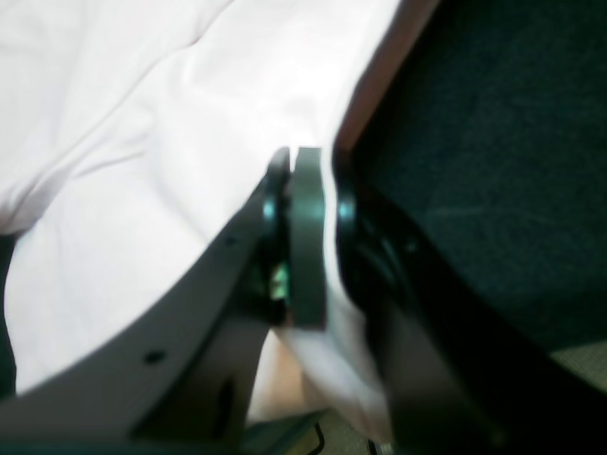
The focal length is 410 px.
Question: dist the spot at pixel (264,241) to the spot at pixel (174,391), in centimeters? Format: JSON
Answer: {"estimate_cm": 3.9}

Question: How far is the spot at pixel (153,395) from the spot at pixel (312,199), in centimeters? Format: JSON
Answer: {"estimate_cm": 5.4}

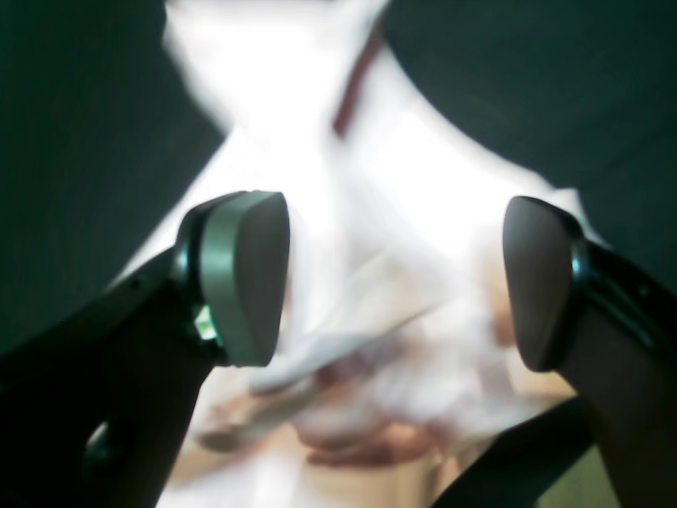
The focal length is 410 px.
Question: dist the spot at pixel (243,495) to the spot at pixel (386,432), in centimeters? Format: JSON
Answer: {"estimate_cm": 7.6}

Question: How far is the spot at pixel (152,166) from the spot at pixel (596,147), in centimeters? Format: JSON
Answer: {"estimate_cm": 18.8}

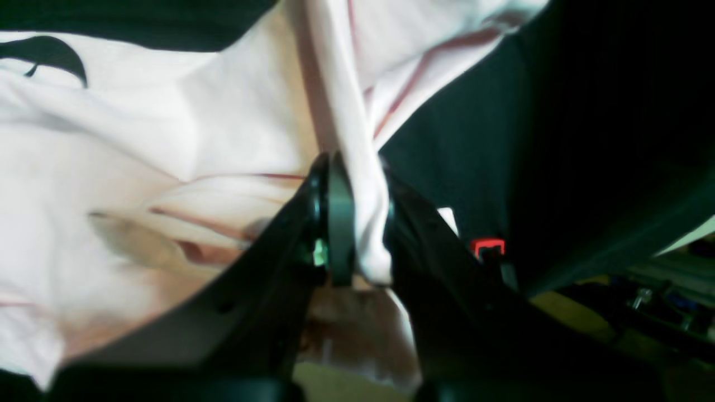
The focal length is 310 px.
Question: dist the spot at pixel (431,241) to the spot at pixel (419,189), in centimeters? Format: JSON
Answer: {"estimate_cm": 15.3}

Question: How far is the spot at pixel (543,80) from the spot at pixel (388,259), in centimeters? Format: JSON
Answer: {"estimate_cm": 23.7}

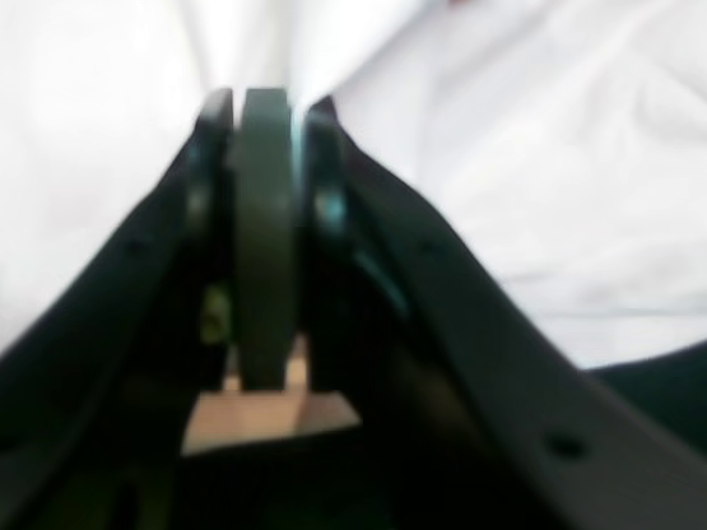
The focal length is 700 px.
Question: dist the spot at pixel (558,232) to the spot at pixel (78,194), in centimeters? Format: JSON
Answer: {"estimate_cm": 13.8}

Question: How far is the spot at pixel (320,189) from the spot at pixel (683,179), in centimeters? Format: JSON
Answer: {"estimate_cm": 13.2}

